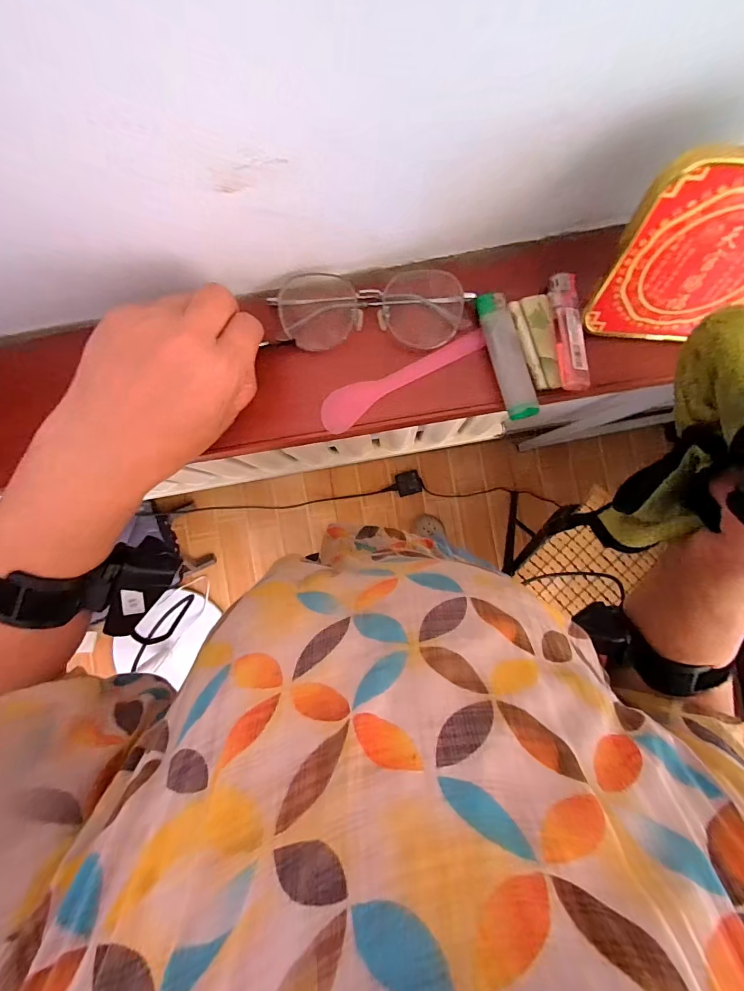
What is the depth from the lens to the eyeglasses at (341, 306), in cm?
26.9
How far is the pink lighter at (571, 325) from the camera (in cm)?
26.0
